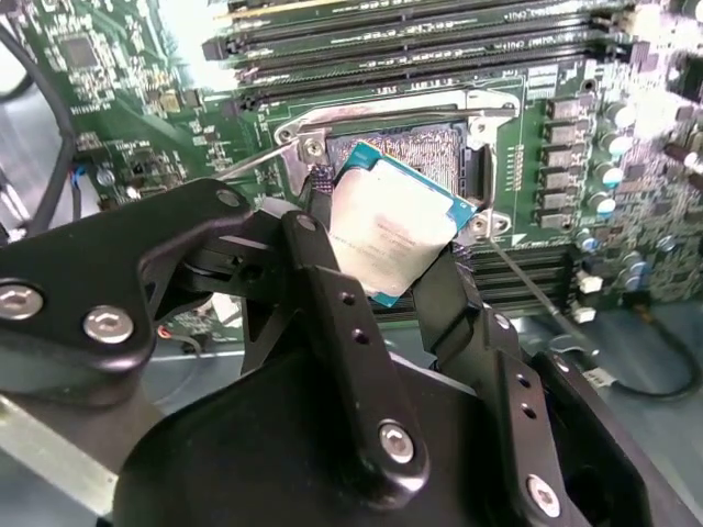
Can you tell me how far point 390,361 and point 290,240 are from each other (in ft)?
0.130

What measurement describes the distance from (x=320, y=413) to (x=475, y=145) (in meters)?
0.151

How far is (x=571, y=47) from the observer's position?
6.45 inches

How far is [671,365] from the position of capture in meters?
0.206

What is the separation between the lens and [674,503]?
81 millimetres

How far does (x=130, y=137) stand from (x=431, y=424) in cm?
18.0

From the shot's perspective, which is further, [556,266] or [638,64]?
[556,266]

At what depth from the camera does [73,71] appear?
17.6 cm

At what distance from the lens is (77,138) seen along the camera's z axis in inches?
7.55

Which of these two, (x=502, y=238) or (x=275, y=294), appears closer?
(x=275, y=294)

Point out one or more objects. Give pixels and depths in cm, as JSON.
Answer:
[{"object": "pale silvery square cpu", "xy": [391, 235], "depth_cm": 14.7}, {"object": "green motherboard", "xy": [121, 120], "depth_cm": 18.7}]

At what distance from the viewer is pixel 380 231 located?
146mm

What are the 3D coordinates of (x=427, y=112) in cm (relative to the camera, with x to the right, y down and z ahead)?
(3.2, -6.1, 18.0)

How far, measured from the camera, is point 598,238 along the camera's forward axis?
212 millimetres

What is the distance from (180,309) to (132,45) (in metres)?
0.129

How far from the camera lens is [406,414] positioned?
6.7 centimetres

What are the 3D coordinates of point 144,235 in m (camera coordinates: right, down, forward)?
(-0.038, -0.005, 0.080)
